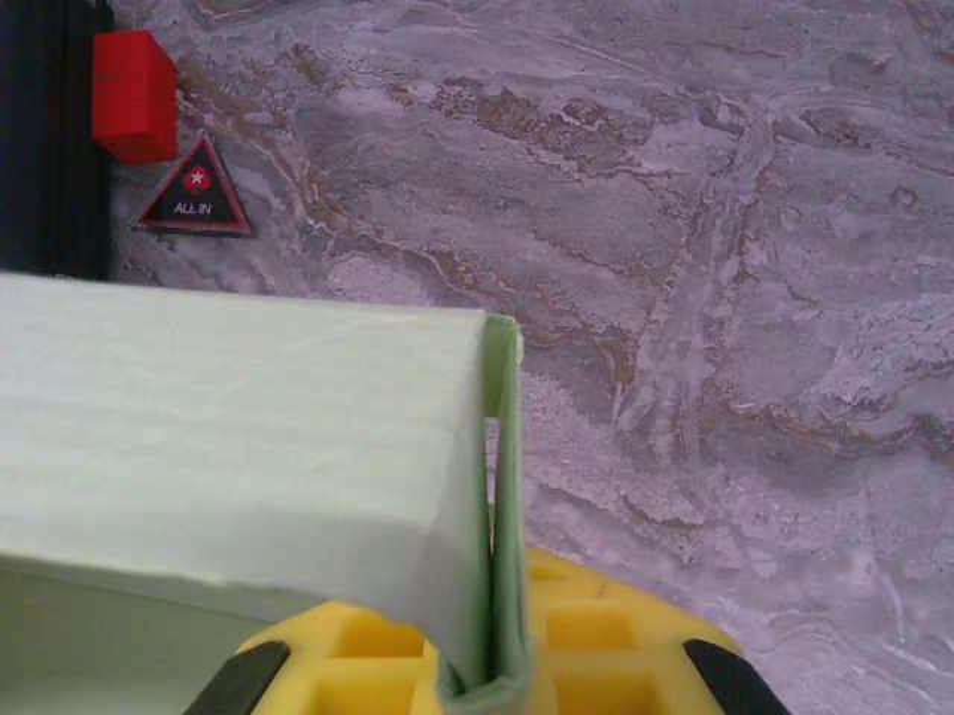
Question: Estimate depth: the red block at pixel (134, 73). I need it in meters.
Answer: 0.300 m

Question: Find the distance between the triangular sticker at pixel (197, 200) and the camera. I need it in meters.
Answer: 0.311 m

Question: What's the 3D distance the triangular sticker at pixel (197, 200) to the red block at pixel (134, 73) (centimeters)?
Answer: 7.0 cm

